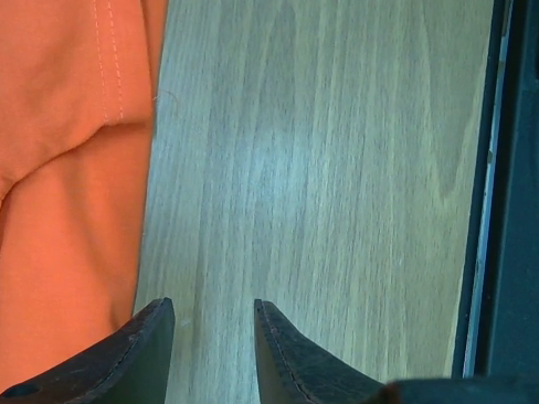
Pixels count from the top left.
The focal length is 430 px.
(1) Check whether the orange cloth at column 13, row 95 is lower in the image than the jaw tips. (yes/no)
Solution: No
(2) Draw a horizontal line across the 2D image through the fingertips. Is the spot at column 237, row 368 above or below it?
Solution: Below
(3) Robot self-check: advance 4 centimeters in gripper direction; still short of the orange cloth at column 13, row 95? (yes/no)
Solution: Yes
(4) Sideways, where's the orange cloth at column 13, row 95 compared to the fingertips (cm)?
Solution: Left: 7.9 centimeters
